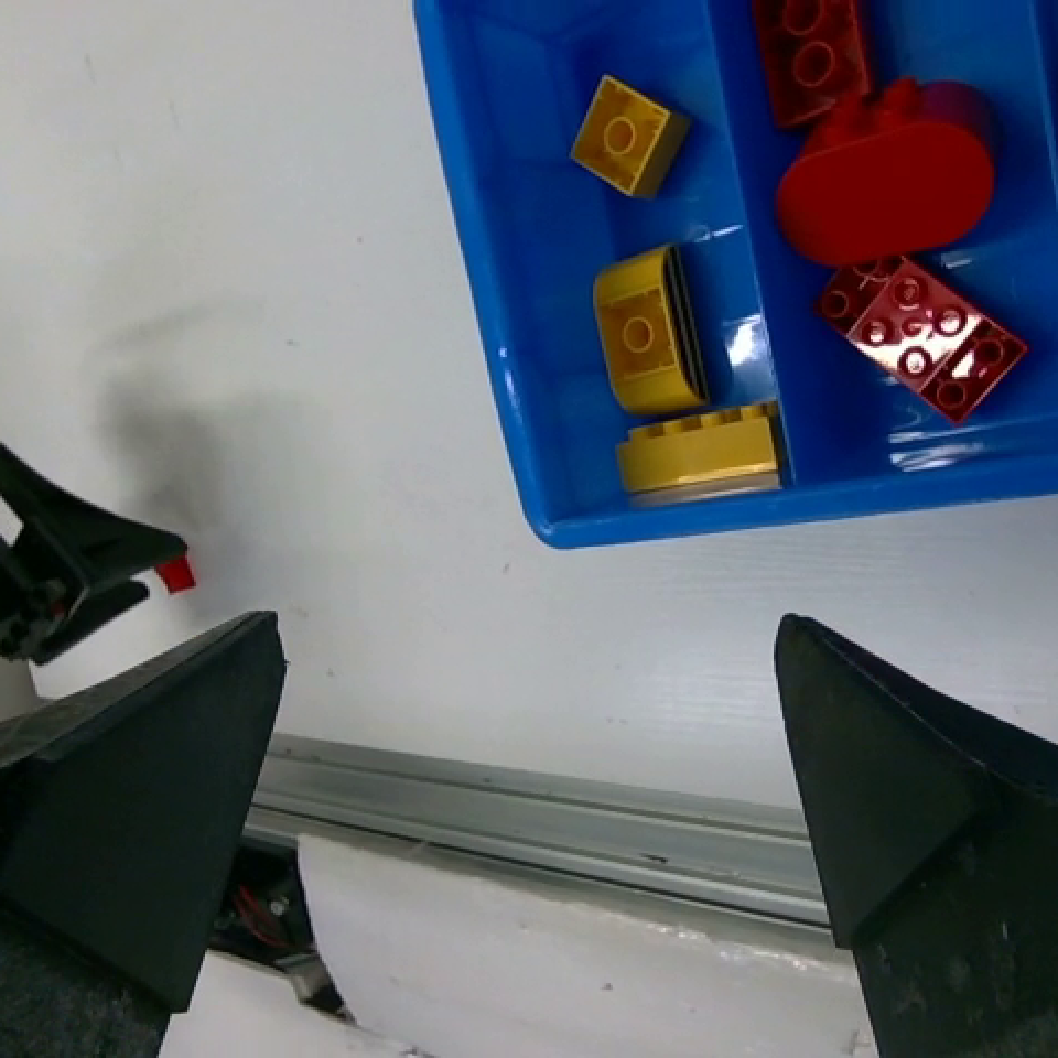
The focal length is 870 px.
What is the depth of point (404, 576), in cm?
46.7
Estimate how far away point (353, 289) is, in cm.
44.1
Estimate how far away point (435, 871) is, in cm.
50.1
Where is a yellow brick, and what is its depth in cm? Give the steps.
Location: (631, 137)
Opposite edges: (587, 119), (671, 161)
Size in pixels = √((671 − 587)² + (161 − 119)²) = 94 px
Physical size ≈ 3.6 cm
Distance from the camera = focal length × physical size / size in pixels = 870 × 3.6 / 94 = 33.3 cm
